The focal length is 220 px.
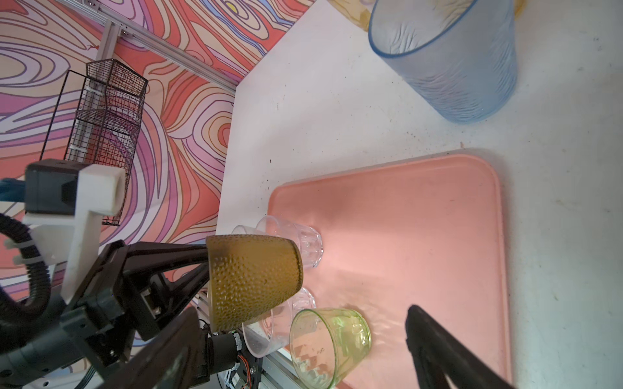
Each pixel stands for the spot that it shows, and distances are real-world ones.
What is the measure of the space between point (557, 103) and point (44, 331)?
1.408 feet

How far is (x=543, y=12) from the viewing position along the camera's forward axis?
0.201 metres

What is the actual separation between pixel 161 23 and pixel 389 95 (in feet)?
2.408

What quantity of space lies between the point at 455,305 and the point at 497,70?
195mm

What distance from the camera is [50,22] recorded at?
0.560m

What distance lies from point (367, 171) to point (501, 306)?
18.7 centimetres

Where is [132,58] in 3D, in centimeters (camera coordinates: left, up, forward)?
(51.5, 39.6, 67.7)

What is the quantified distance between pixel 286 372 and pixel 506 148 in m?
0.422

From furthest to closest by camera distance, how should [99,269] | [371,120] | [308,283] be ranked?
[308,283], [371,120], [99,269]

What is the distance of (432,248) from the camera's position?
23.4cm

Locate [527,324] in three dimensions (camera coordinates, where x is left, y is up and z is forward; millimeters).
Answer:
(-183, -98, 175)

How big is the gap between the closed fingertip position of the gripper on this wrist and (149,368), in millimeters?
53

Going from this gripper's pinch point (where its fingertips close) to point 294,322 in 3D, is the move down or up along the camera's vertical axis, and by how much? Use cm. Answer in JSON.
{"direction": "down", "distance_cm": 9.4}

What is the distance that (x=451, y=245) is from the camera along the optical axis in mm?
221

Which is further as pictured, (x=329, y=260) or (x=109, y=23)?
(x=109, y=23)

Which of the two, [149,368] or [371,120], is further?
[371,120]

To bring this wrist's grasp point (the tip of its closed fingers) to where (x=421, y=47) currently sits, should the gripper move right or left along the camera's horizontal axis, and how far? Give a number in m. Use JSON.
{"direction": "right", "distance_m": 0.079}

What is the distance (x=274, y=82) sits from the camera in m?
0.597

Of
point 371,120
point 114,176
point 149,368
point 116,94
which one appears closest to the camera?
point 149,368

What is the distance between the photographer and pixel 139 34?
2.207 feet

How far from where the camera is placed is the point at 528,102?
19.8 centimetres

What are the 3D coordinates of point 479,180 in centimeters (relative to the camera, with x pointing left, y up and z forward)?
(-17.7, 1.2, 21.3)

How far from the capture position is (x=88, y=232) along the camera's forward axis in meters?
0.156

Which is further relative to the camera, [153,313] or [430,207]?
[430,207]

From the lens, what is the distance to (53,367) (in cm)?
15.8

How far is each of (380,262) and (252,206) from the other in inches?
14.41

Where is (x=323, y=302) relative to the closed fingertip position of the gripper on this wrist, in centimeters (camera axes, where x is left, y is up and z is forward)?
(-3.8, -10.5, 23.7)
